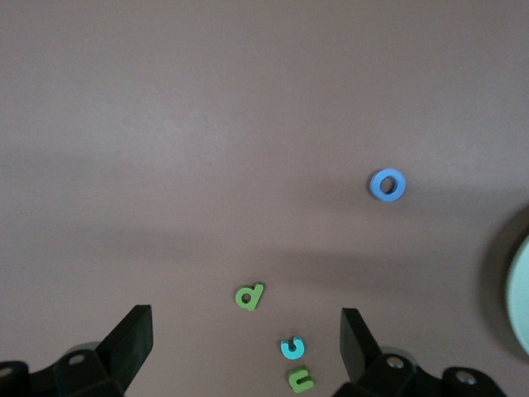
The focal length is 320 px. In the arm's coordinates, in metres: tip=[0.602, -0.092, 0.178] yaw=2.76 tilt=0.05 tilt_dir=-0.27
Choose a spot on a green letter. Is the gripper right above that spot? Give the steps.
Green letter: pixel (249, 303)
Spot straight below the gripper: (266, 244)
Gap right in the picture ≈ -0.021 m
Gap up in the picture ≈ -0.064 m
Picture right, in the arm's axes = (cos(yaw), sin(yaw)) = (cos(2.76), sin(2.76)) = (-0.928, 0.372)
Picture up, in the arm's axes = (-sin(yaw), cos(yaw)) = (-0.372, -0.928)
Move = gap right * picture right + gap up * picture up = -0.021 * (-0.928, 0.372) + (-0.064) * (-0.372, -0.928) = (0.043, 0.052) m
Goal = tip + move = (0.602, -0.092) + (0.043, 0.052) = (0.645, -0.040) m
Length of the move = sqrt(0.043^2 + 0.052^2) = 0.067 m
Lined up (within 0.02 m)? 0.067 >= 0.02, so no
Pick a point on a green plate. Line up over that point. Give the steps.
Green plate: pixel (515, 272)
Spot straight below the gripper: (266, 244)
Gap right in the picture ≈ 0.243 m
Gap up in the picture ≈ -0.024 m
Picture right, in the arm's axes = (cos(yaw), sin(yaw)) = (cos(2.76), sin(2.76)) = (-0.928, 0.372)
Picture up, in the arm's axes = (-sin(yaw), cos(yaw)) = (-0.372, -0.928)
Move = gap right * picture right + gap up * picture up = 0.243 * (-0.928, 0.372) + (-0.024) * (-0.372, -0.928) = (-0.217, 0.113) m
Goal = tip + move = (0.602, -0.092) + (-0.217, 0.113) = (0.385, 0.021) m
Length of the move = sqrt((-0.217)^2 + 0.113^2) = 0.245 m
Lined up already (within 0.02 m)? 0.245 >= 0.02, so no
